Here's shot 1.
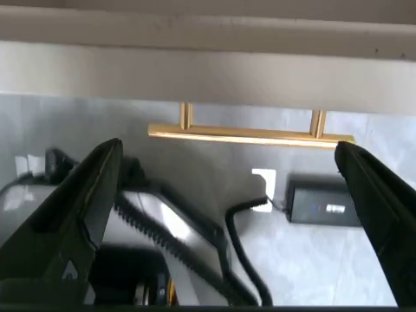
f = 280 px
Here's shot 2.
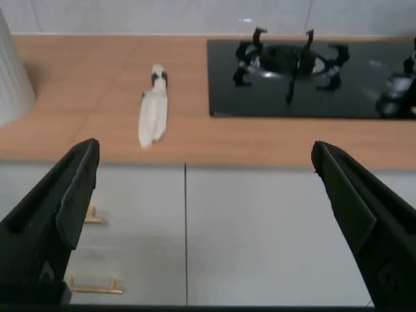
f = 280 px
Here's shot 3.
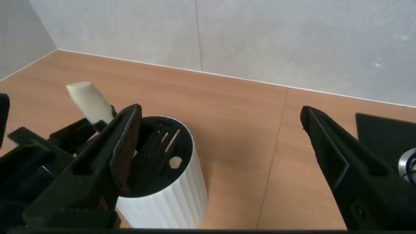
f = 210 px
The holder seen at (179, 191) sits 11.4 inches from the camera.
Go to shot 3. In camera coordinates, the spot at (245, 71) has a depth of 29.1 inches.
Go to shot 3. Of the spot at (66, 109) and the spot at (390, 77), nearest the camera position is the spot at (390, 77).
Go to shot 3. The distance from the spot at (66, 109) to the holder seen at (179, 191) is 25.1 inches.
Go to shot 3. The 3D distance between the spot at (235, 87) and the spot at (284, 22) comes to 9.6 inches.
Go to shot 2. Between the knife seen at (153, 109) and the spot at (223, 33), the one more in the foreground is the knife seen at (153, 109).
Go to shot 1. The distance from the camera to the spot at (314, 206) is 26.6 inches.
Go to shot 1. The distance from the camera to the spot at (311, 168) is 26.9 inches.
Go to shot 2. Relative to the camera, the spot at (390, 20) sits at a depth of 33.5 inches.
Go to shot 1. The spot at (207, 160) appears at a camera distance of 27.2 inches.
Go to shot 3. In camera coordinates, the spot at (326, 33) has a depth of 22.0 inches.
